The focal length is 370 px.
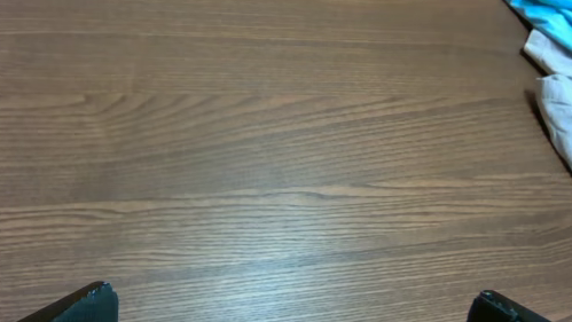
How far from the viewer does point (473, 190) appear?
434 millimetres

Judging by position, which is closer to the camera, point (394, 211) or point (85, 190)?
point (85, 190)

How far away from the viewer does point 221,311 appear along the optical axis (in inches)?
12.50

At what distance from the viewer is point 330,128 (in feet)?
1.429

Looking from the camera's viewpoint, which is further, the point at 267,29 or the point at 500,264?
the point at 267,29

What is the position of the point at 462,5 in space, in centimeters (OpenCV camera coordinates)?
(29.4, -25.9, 61.4)

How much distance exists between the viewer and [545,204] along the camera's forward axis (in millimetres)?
446

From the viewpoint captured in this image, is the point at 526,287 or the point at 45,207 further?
the point at 526,287

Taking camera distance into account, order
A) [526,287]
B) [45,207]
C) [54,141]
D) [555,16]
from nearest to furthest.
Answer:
[45,207] < [54,141] < [526,287] < [555,16]

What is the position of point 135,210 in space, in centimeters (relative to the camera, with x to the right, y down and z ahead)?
(-13.8, 4.6, 34.5)

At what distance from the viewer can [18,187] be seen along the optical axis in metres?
0.335

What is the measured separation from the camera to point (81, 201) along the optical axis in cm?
33.9

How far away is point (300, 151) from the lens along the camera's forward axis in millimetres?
411

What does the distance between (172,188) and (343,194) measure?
17.5 cm

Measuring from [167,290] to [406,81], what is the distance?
0.386 m

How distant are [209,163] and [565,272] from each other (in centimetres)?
41.3

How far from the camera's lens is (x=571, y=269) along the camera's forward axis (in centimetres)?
40.8

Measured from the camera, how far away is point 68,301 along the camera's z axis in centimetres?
7.9

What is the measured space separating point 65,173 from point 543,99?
1.930 feet

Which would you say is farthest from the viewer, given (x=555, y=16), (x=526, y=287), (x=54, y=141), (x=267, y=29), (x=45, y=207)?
(x=555, y=16)

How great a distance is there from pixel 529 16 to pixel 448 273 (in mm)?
487

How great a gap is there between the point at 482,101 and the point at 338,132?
9.05 inches

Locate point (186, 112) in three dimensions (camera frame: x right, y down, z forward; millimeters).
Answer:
(-107, -52, 407)
